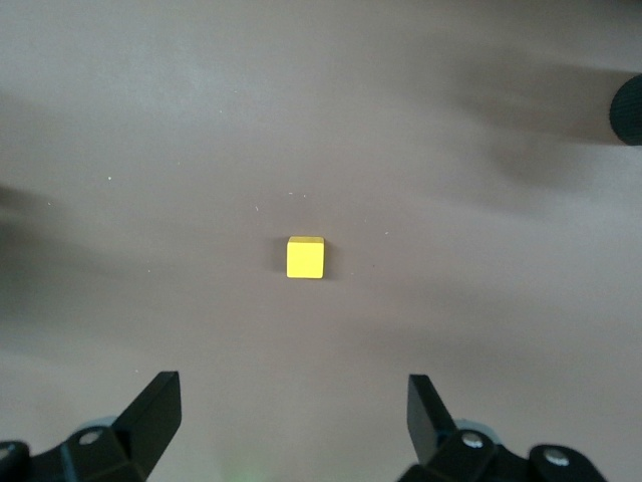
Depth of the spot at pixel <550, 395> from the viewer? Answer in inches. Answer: 24.3
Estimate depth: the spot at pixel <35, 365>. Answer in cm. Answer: 62.4
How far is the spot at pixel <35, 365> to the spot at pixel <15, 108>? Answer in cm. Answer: 39.7
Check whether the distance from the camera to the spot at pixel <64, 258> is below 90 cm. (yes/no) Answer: yes
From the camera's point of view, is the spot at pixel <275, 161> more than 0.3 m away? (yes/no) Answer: yes
